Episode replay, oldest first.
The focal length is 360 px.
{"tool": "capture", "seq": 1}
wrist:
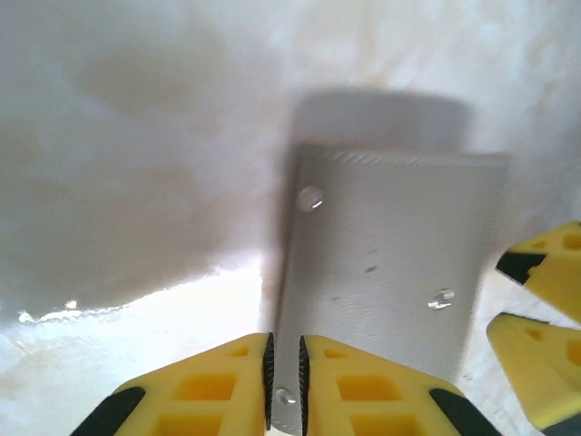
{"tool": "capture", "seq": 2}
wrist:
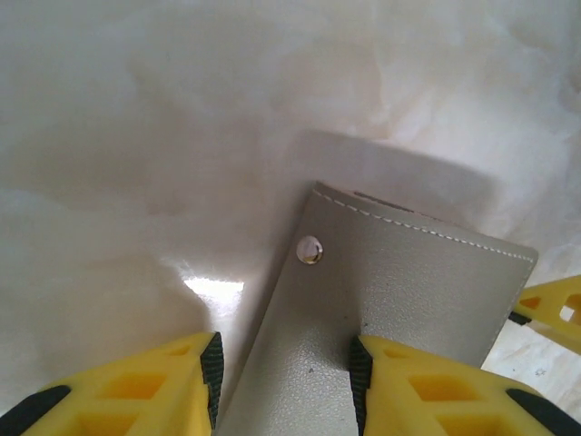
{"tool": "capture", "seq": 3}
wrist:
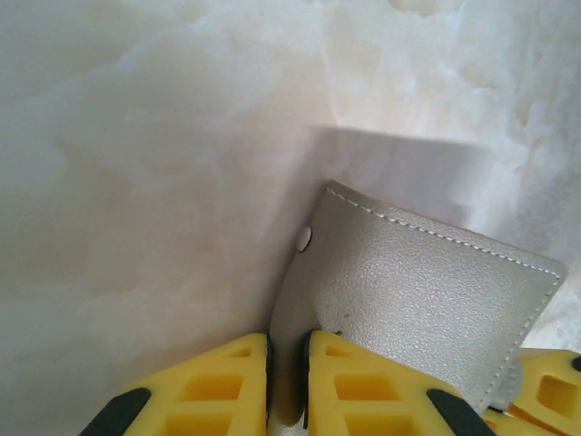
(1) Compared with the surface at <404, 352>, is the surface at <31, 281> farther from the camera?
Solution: No
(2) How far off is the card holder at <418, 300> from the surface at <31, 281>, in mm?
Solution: 85
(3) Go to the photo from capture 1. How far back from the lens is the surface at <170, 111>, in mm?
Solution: 88
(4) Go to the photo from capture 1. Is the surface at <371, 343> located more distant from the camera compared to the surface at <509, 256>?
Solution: No
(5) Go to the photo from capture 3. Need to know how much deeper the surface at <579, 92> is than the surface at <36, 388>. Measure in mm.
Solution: 77
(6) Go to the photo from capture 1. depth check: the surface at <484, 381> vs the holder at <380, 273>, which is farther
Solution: surface at <484, 381>
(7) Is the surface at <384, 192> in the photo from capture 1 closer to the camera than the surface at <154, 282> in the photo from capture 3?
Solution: No
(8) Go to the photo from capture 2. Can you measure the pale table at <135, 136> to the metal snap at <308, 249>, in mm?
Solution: 46
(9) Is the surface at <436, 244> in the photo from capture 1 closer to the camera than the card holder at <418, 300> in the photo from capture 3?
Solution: No
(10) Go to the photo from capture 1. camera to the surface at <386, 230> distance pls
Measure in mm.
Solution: 109
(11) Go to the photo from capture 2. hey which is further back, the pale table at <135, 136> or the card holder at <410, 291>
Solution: card holder
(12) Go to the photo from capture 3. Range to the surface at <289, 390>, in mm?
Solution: 88
